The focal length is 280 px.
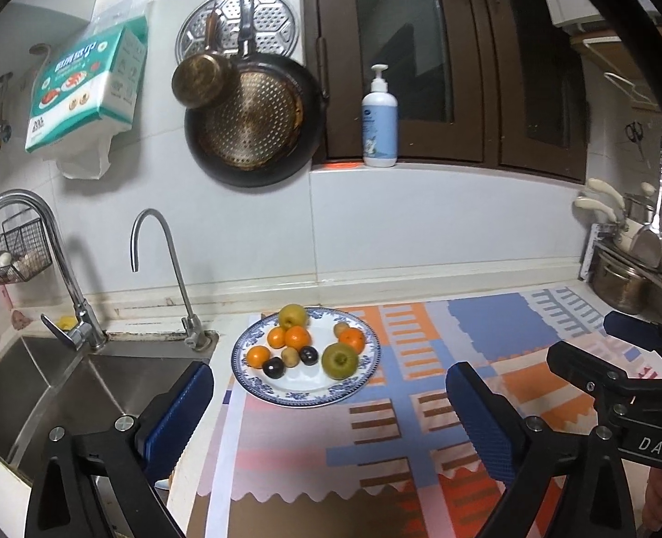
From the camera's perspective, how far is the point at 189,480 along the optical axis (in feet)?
0.69

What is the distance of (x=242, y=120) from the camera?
1.175 ft

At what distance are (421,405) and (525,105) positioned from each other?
65.7 centimetres

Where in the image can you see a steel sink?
(56, 385)

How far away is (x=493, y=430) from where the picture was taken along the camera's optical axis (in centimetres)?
6.5

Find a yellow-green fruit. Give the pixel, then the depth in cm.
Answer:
(292,316), 43.1 cm

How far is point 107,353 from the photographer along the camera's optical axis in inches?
16.56

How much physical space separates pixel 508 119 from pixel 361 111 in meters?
0.33

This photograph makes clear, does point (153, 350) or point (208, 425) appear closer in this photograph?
point (208, 425)

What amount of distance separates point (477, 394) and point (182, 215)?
1.655 ft

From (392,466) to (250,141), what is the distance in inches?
17.72

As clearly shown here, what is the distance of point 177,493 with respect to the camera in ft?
0.64

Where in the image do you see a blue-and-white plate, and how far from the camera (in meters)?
(259, 388), 0.333 meters

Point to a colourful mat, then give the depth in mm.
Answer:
(425,432), 269 mm

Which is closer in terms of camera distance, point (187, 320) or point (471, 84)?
point (187, 320)

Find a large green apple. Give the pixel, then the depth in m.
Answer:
(340, 361), 0.341 m

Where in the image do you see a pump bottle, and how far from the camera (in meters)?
(380,117), 0.415 meters

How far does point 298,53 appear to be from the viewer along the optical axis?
0.36 m

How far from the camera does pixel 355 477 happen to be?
0.23m

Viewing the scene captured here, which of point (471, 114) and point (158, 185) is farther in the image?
point (471, 114)

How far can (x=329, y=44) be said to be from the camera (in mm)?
401

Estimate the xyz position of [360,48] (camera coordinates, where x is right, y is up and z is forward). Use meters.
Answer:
(0.056, 0.417, 0.414)

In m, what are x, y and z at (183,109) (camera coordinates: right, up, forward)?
(-0.242, 0.269, 0.372)
